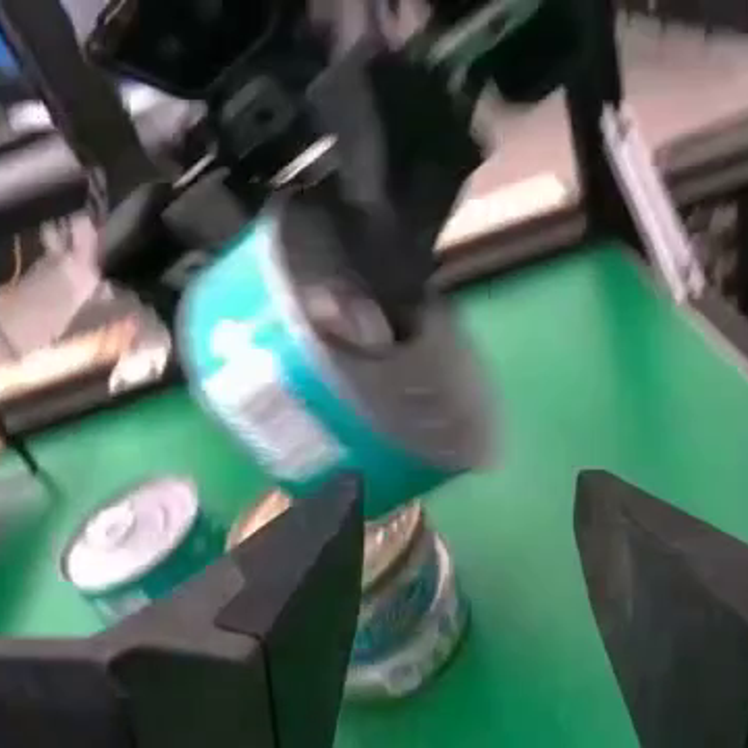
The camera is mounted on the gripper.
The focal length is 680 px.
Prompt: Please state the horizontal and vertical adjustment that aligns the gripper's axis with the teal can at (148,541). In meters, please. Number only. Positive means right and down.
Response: (-0.157, 0.156)

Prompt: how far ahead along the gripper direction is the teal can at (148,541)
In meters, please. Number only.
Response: 0.223

